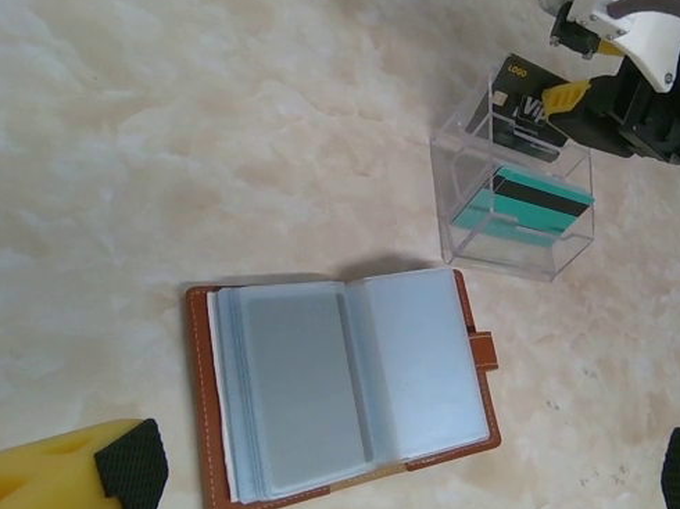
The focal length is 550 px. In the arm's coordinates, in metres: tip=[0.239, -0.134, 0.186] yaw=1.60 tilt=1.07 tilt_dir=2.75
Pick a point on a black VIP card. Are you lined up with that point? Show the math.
Black VIP card: at (519, 83)
Spot straight below the gripper: (155, 490)
Error right in the image ≈ 0.157 m
Error up in the image ≈ 0.248 m
Image right, in the arm's axes = (cos(yaw), sin(yaw)) = (cos(1.60), sin(1.60)) = (-0.029, 1.000)
Image up, in the arm's axes = (-sin(yaw), cos(yaw)) = (-1.000, -0.029)
Move = error right × image right + error up × image up = 0.157 × (-0.029, 1.000) + 0.248 × (-1.000, -0.029) = (-0.253, 0.150) m
Target = tip + move = (0.239, -0.134) + (-0.253, 0.150) = (-0.014, 0.016) m
Length of the move = √((-0.253)² + 0.150²) = 0.294 m
Lined up (within 0.02 m)? 0.294 ≥ 0.02, so no
